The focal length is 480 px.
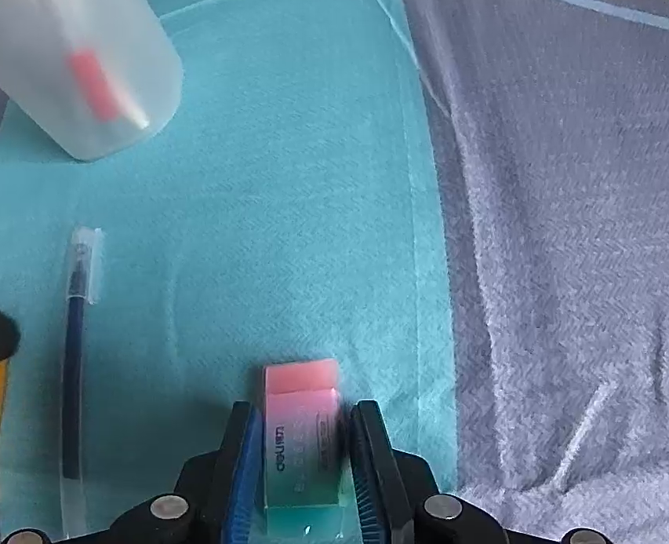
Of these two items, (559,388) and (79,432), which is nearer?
(559,388)

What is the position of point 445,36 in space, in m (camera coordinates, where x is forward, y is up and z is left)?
(0.185, 0.100, -0.048)

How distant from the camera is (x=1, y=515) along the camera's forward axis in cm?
13.4

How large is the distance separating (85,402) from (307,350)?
0.082 m

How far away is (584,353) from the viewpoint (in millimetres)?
121

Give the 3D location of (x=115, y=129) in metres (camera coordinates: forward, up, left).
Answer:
(0.187, 0.062, 0.093)

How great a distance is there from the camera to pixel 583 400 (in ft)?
0.378

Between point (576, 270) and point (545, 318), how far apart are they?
0.061ft

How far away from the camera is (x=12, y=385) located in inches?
6.23

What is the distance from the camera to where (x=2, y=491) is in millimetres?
138

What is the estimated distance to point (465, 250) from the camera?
142mm

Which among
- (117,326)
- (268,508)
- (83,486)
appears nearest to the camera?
(268,508)

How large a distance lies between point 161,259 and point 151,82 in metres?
0.080

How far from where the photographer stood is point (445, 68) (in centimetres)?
17.6

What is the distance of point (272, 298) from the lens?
0.491ft

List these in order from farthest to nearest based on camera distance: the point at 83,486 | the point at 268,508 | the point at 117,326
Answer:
1. the point at 117,326
2. the point at 83,486
3. the point at 268,508

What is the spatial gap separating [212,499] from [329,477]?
0.130 feet

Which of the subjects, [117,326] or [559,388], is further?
[117,326]

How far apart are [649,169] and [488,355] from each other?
0.090 metres

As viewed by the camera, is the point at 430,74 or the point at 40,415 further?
the point at 430,74

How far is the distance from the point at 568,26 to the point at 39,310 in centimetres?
25.5

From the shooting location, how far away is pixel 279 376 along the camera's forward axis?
12.9 cm

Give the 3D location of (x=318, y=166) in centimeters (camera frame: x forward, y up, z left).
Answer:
(16.8, 3.7, 0.6)
